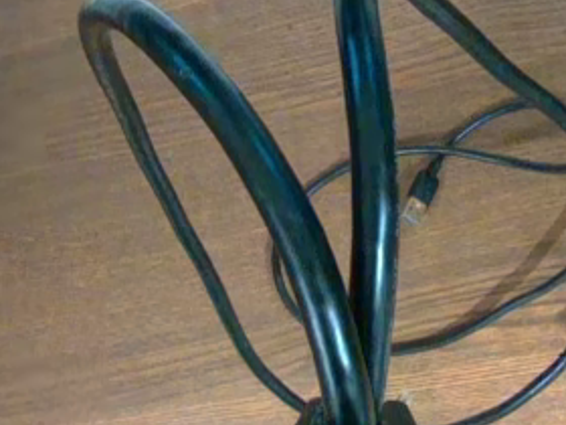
Tell me the distance from the viewpoint to the spot at pixel (197, 389).
[1] 9.6 inches
[2] 17.1 inches
[3] 5.4 inches
2
Judging from the image, how far is the spot at pixel (322, 278) from the spot at pixel (383, 124)?
0.8 inches
Let me check the distance from the spot at pixel (433, 177) to the spot at pixel (146, 397).
[1] 5.9 inches
[2] 9.3 inches
[3] 3.7 inches
2
What distance is the spot at pixel (383, 124) from the camera at?
[1] 3.3 inches
[2] 6.8 inches
1
Give the depth of the spot at pixel (138, 328) relative to the camera.
[1] 18.0 inches
[2] 9.1 inches
[3] 2.3 inches
[4] 4.6 inches
1
